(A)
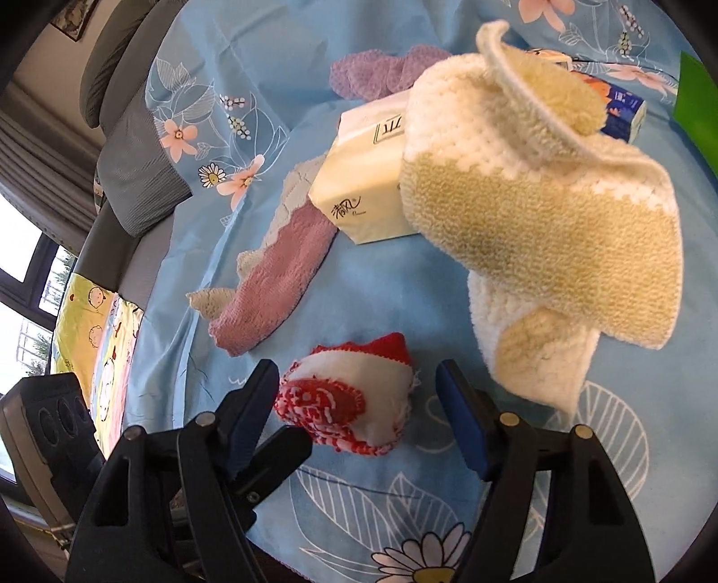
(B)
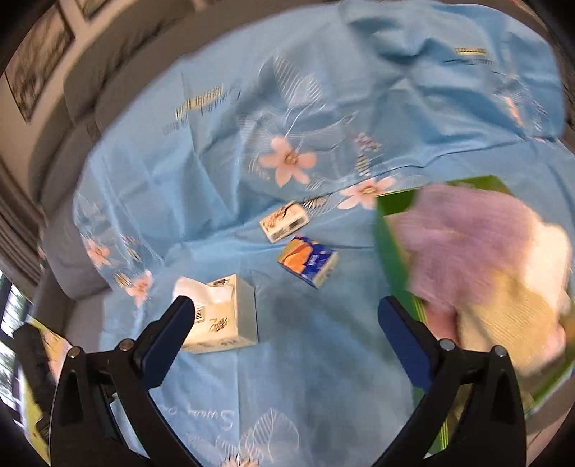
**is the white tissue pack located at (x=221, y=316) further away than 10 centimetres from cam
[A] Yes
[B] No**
[A]

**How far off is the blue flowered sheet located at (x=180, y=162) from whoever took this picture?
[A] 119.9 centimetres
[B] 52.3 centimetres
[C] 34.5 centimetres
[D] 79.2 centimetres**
[C]

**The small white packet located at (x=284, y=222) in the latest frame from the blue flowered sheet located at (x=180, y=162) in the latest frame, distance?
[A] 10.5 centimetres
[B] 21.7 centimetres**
[B]

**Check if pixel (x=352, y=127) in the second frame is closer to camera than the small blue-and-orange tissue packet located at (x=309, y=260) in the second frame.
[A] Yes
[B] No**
[B]

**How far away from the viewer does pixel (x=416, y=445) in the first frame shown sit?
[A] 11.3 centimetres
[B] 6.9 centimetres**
[A]

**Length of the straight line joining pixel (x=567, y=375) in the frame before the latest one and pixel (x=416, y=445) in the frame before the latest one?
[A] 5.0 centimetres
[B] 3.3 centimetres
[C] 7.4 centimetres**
[C]

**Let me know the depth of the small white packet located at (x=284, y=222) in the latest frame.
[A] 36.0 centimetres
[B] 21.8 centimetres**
[A]

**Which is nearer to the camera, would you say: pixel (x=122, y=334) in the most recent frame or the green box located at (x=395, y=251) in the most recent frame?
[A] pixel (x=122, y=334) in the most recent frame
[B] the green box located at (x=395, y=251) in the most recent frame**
[B]

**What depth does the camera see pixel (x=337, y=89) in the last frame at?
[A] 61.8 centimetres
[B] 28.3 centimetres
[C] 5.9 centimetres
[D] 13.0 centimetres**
[B]

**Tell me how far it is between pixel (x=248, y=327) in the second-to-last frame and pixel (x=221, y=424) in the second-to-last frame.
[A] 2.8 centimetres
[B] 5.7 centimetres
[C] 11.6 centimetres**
[C]

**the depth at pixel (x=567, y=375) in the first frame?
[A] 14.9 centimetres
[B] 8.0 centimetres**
[B]

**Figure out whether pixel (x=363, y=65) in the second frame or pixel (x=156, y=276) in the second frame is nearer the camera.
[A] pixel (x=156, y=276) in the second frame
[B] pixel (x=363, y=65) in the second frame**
[B]

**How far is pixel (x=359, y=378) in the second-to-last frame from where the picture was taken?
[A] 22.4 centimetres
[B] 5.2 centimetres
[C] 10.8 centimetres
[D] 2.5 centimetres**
[C]

